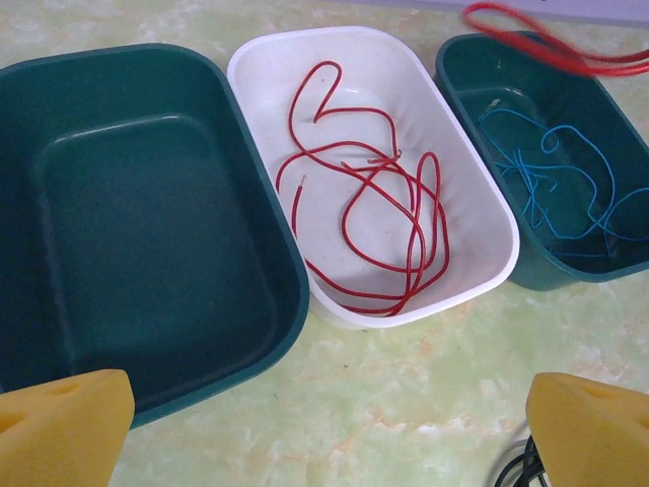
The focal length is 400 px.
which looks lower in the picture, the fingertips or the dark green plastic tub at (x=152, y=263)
The fingertips are lower in the picture.
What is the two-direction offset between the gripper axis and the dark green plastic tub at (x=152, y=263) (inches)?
You'd move 5.0 inches to the left and 3.1 inches down.
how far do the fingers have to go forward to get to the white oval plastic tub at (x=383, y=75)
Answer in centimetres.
32.5 centimetres along the approach axis.
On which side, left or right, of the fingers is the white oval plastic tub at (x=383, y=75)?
Right!
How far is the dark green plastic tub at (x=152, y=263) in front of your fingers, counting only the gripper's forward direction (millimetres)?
169 millimetres from the fingertips.
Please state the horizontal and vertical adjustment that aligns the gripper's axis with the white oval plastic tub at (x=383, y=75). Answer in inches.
In the gripper's own frame, pointing the fingers straight at the white oval plastic tub at (x=383, y=75) calls for a shift of 1.8 inches to the right and 1.1 inches up.
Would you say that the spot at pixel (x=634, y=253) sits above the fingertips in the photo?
Yes.
